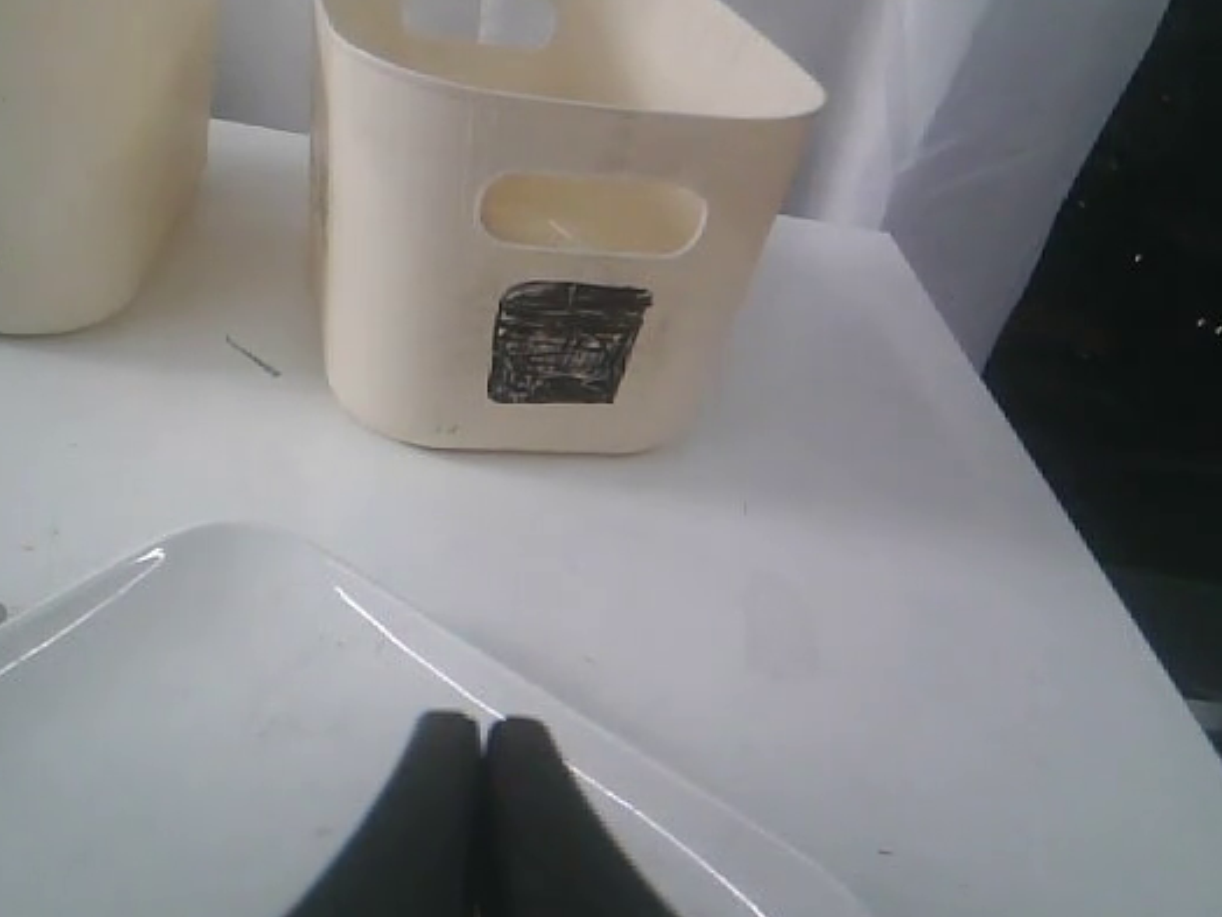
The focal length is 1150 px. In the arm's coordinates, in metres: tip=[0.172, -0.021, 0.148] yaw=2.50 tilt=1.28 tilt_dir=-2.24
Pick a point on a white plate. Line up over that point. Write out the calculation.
White plate: at (33, 843)
Where the gripper would land: below the picture
Offset right in the picture ≈ -0.089 m
Offset up in the picture ≈ 0.091 m
Picture right, in the arm's axes = (cos(yaw), sin(yaw)) = (cos(2.50), sin(2.50)) = (-0.801, 0.598)
Picture up, in the arm's axes = (-sin(yaw), cos(yaw)) = (-0.598, -0.801)
Move = offset right × picture right + offset up × picture up = -0.089 × (-0.801, 0.598) + 0.091 × (-0.598, -0.801) = (0.017, -0.126) m
Target = tip + move = (0.172, -0.021) + (0.017, -0.126) = (0.189, -0.147) m
Length of the move = √(0.017² + (-0.126)²) = 0.127 m
Lined up to begin with (within 0.02 m)? 0.127 ≥ 0.02, so no
